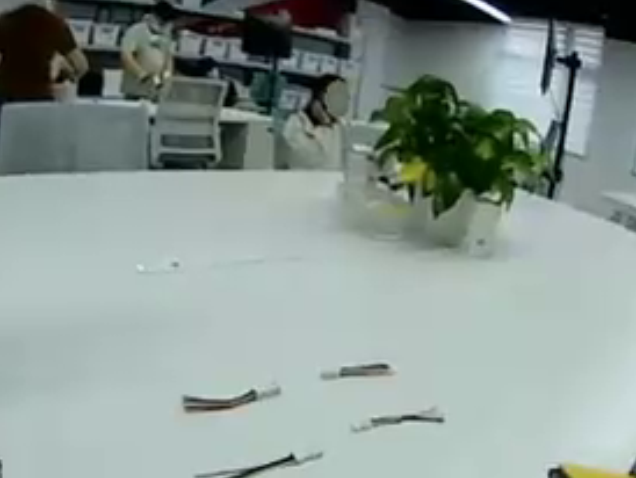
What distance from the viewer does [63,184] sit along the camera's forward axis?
3.272 feet

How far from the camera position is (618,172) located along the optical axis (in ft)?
16.370

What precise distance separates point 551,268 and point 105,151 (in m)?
1.218

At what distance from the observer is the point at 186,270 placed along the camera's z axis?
0.665 m

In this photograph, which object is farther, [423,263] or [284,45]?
[284,45]

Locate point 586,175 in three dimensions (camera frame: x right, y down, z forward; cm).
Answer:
(328.6, -77.6, 531.8)

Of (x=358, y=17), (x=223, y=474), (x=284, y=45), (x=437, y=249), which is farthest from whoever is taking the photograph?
(x=358, y=17)

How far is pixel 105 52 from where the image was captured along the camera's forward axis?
4851 millimetres

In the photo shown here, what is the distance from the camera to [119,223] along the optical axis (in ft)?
2.639

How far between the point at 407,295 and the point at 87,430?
49.2 cm

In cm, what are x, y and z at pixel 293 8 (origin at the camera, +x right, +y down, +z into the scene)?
(-30.1, -319.2, 624.9)

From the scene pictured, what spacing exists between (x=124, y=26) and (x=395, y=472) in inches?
225.19

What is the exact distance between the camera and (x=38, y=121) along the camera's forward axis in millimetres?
1199

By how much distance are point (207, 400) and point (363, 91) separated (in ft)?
21.637

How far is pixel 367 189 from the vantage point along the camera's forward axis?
1.014 m

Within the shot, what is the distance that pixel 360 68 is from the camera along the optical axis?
6604mm

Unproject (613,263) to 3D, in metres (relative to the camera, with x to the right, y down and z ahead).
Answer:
(0.789, 0.063, 1.132)

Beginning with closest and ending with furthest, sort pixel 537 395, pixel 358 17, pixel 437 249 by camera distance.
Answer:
1. pixel 537 395
2. pixel 437 249
3. pixel 358 17

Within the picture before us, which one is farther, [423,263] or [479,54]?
[479,54]

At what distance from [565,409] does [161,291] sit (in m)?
0.500

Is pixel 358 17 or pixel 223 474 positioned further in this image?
pixel 358 17

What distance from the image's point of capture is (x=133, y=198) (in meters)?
0.963

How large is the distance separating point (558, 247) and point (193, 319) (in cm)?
100.2
